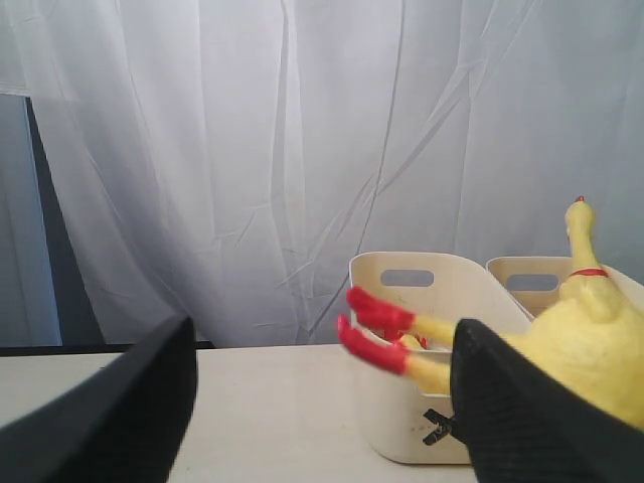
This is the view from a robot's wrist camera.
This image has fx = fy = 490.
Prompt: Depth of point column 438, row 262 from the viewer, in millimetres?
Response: 698 mm

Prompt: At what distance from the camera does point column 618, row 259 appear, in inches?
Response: 35.6 in

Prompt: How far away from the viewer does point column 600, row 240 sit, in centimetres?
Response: 88.7 cm

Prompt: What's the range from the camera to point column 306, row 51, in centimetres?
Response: 73.0 cm

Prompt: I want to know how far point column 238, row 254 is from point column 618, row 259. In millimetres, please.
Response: 679 mm

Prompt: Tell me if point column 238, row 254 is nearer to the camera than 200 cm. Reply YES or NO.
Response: YES

